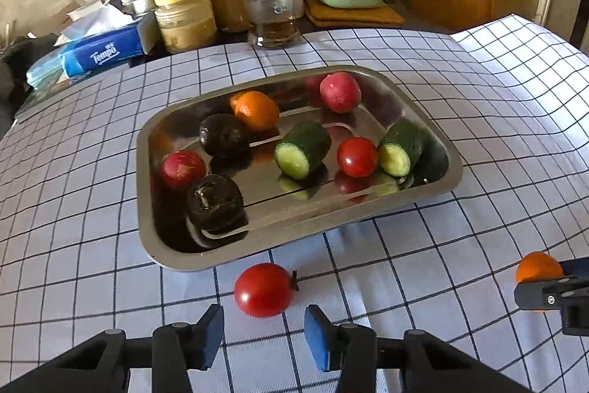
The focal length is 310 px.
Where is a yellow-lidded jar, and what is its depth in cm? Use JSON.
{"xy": [185, 16], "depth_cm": 34.7}
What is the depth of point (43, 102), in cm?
38.3
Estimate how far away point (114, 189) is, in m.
0.270
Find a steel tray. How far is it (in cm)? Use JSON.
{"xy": [180, 256], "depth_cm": 18.7}
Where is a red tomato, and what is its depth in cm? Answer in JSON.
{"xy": [264, 288], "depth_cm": 17.7}
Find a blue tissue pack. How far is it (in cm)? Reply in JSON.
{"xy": [105, 53], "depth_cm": 37.7}
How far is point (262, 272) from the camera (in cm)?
18.1
